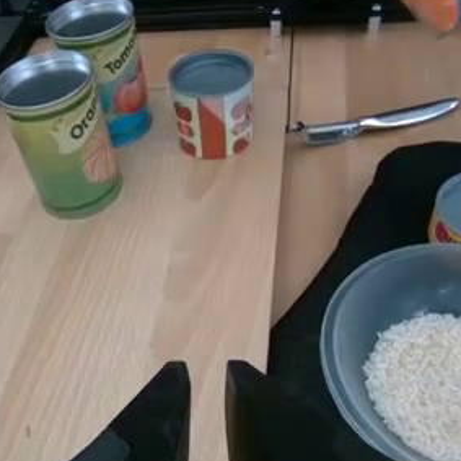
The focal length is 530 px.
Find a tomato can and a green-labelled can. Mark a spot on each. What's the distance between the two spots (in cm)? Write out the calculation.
Tomato can: at (212, 74), depth ≈ 39.8 cm
Green-labelled can: at (46, 96), depth ≈ 36.3 cm
Difference across the image ≈ 12.2 cm
Depth difference = 39.8 - 36.3 = 3.5 cm
Distance = sqrt(difference across the image^2 + depth difference^2) = sqrt(12.2^2 + 3.5^2) = 12.7 cm
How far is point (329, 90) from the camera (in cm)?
53.3
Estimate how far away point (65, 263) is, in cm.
38.3
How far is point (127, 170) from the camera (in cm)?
43.5
